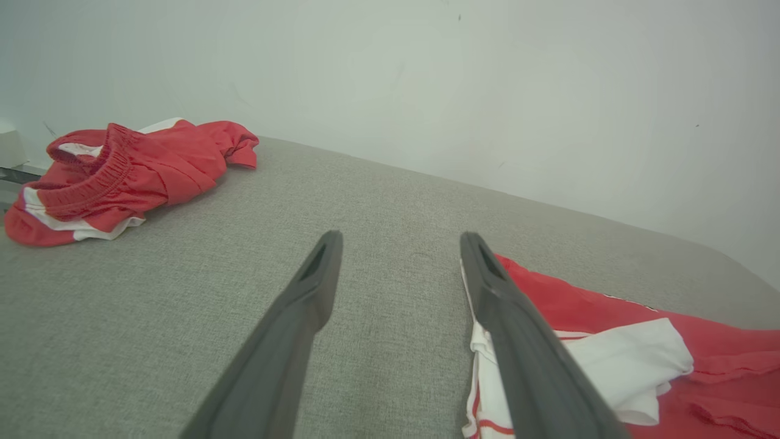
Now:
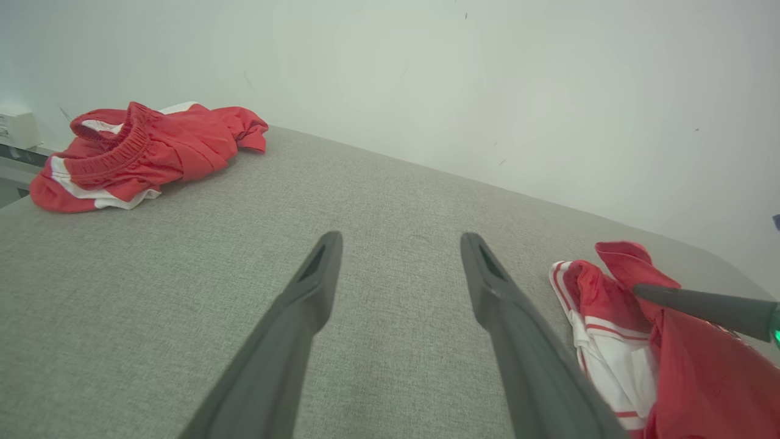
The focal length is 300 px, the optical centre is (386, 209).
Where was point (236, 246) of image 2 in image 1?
[227, 276]
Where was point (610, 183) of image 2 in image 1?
[611, 181]
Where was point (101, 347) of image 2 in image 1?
[82, 402]
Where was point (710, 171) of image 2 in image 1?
[712, 165]
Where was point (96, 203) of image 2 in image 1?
[75, 235]
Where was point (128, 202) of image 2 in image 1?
[109, 233]
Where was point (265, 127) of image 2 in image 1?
[256, 141]
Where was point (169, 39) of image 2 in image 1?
[154, 50]
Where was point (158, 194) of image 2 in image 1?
[142, 221]
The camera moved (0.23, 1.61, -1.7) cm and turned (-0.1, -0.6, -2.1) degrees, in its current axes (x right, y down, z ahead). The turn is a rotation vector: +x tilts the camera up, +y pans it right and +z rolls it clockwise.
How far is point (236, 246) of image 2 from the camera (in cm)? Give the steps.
Same point in image 1: (227, 276)
Lens distortion: small
Corrected for the turn = (227, 276) rotated by (0.1, 0.6, 2.1) degrees = (229, 269)
Shift in y = 269 - 246 = 23 px
Pixels from centre = 269 - 209 = 60 px
Depth = (focal length × move down - pixels from centre × move ahead) / shift = (300 × 1.61 - 60 × (-1.7)) / 23 = (483 - (-102)) / 23 = 585 / 23 = 25.4 cm
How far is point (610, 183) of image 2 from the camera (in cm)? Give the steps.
Same point in image 1: (611, 181)
Lens distortion: small
Corrected for the turn = (611, 181) rotated by (0.1, 0.6, 2.1) degrees = (617, 189)
Shift in x = 617 - 610 = 7 px, too small to triangulate
Estimated depth ≈ 68.8 cm
